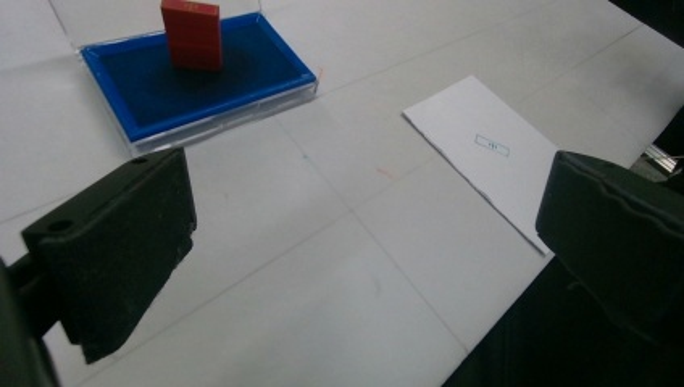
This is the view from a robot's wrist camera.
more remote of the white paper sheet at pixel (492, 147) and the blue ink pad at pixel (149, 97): The white paper sheet.
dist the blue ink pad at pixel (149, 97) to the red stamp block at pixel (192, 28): 5.1 cm.
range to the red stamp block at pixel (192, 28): 21.5 cm.
